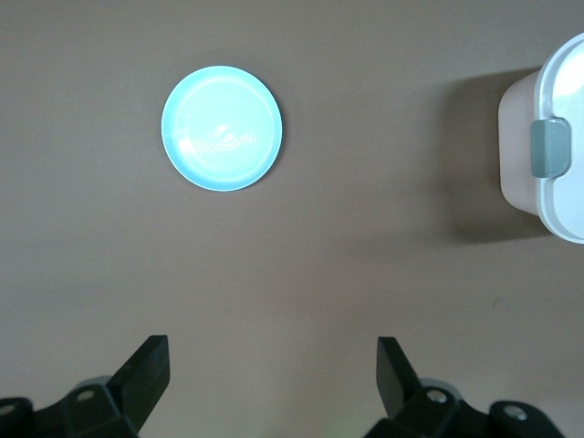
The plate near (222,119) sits 54.5 centimetres from the camera.
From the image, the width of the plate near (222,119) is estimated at 18.4 centimetres.
